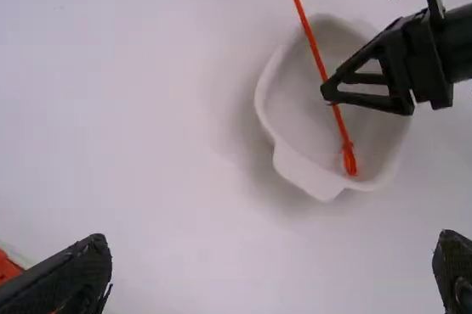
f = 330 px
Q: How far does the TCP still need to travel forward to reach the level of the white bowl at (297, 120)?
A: 23.0 cm.
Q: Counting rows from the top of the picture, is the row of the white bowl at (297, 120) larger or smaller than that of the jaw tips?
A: Smaller.
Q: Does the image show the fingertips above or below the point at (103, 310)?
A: Above.
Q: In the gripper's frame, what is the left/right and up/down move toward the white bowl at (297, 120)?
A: 2.5 cm to the right; 6.4 cm down.
